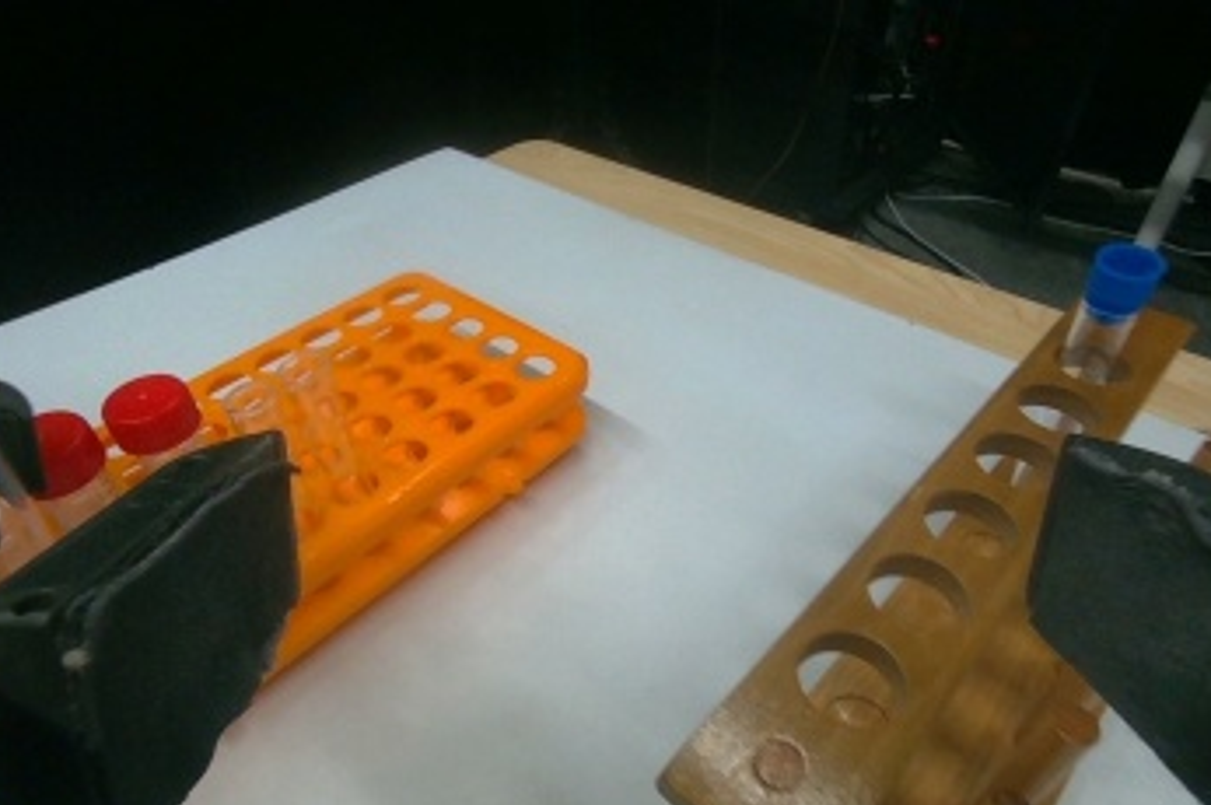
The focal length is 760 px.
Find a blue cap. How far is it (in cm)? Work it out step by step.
Location: (1128, 271)
Opposite edges: (1102, 319), (1138, 247)
Apparent size = sqrt((1138 - 1102)^2 + (319 - 247)^2) = 80 px
Physical size ≈ 2.3 cm
Distance = focal length * physical size / apparent size = 760 * 2.3 / 80 = 21.8 cm
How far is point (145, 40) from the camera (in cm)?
92.8
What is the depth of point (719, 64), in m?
1.470
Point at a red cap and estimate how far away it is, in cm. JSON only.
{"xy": [155, 418], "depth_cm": 18.6}
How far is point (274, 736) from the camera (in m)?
0.249
